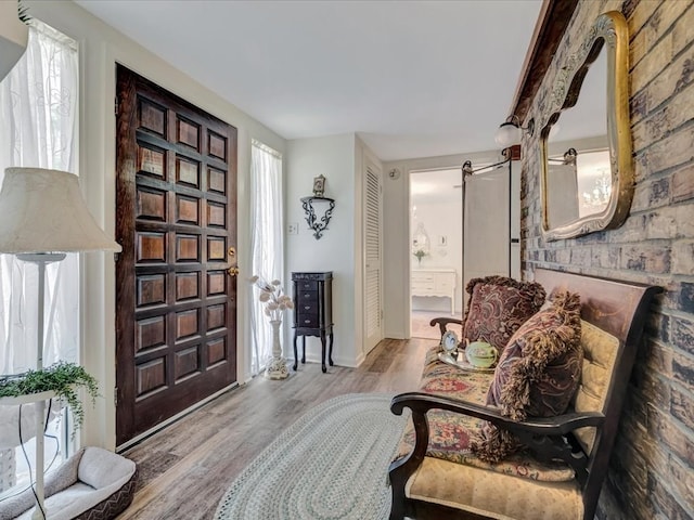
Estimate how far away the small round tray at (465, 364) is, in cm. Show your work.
Edges: (436, 354), (494, 370)
Actual size ≈ 32.5 cm
Size in the image = √((494 - 436)² + (370 - 354)²) = 60 px
Focal length ≈ 340 px
Depth = focal length · actual size / size in the image = 340 · 32.5 / 60 = 184.2 cm
